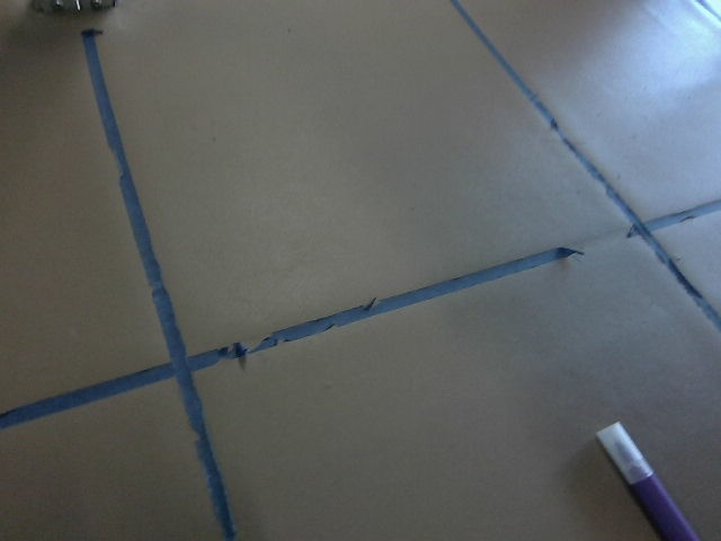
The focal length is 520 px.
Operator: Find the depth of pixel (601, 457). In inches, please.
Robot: about 13.2 in
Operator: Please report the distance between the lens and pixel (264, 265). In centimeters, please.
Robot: about 37.1 cm
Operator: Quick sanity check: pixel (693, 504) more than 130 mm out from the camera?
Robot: yes
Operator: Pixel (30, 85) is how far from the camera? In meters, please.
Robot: about 0.424 m
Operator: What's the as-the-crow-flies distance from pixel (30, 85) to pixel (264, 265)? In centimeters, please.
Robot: about 25.4 cm
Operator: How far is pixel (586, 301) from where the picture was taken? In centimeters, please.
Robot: about 40.5 cm
